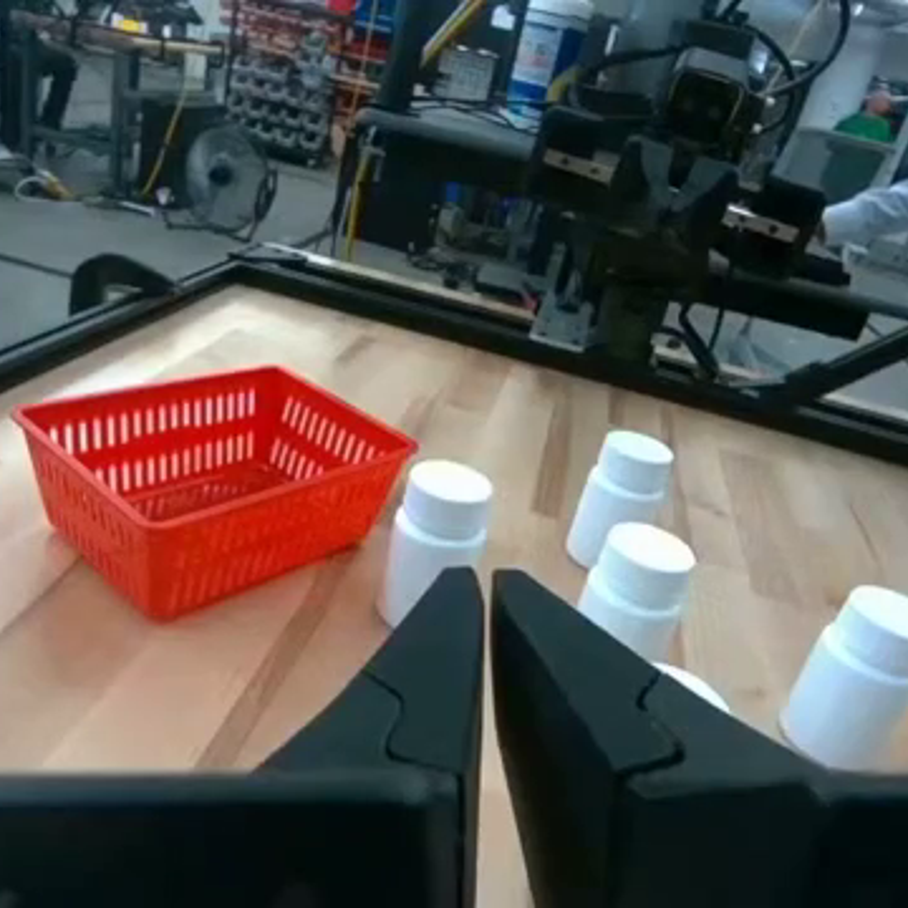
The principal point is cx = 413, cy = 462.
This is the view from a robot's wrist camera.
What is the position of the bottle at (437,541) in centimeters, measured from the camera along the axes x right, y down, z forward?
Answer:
(1.0, 3.3, 34.9)
